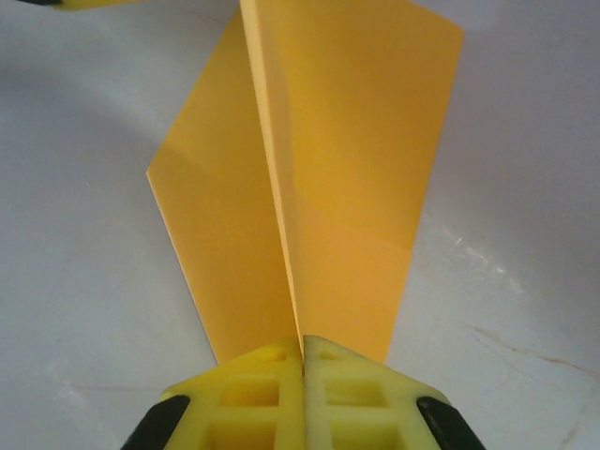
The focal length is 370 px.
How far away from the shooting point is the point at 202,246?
125 millimetres

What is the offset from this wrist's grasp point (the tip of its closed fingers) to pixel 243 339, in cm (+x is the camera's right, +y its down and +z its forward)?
(-1.8, 0.2, 2.0)

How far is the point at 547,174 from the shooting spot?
131 mm

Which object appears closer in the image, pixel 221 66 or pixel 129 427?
pixel 129 427

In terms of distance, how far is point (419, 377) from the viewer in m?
0.109

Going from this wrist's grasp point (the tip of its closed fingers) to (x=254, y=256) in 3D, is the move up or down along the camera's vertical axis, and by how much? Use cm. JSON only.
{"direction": "up", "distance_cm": 2.3}

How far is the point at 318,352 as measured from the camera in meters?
0.082

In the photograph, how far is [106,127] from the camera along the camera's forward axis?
0.470 ft

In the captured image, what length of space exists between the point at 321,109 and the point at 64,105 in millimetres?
104

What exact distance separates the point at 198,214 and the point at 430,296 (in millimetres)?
82

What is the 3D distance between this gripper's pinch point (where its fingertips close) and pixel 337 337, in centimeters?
2.1

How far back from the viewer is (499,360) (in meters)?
0.110

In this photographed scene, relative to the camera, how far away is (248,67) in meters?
0.151

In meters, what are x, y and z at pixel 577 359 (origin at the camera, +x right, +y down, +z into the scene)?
(0.084, 0.041, 0.110)

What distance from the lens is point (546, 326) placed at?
113 mm

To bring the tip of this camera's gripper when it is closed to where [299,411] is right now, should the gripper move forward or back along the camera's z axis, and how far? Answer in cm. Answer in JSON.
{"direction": "back", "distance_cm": 3.4}

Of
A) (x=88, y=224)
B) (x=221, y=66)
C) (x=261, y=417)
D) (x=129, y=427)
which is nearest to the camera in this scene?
(x=261, y=417)

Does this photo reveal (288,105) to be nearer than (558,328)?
No

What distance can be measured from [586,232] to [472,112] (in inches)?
2.28

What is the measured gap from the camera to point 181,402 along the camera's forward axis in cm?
6.2

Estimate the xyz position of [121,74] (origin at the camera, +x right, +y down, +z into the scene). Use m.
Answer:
(-0.074, -0.063, 0.152)

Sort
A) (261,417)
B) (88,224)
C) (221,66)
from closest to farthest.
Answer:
(261,417) → (88,224) → (221,66)

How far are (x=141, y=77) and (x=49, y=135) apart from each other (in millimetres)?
42

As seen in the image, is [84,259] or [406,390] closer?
[406,390]

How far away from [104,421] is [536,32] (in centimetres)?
21.6

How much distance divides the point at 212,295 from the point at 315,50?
0.349ft

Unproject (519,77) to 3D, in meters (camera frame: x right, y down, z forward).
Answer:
(0.089, -0.059, 0.146)
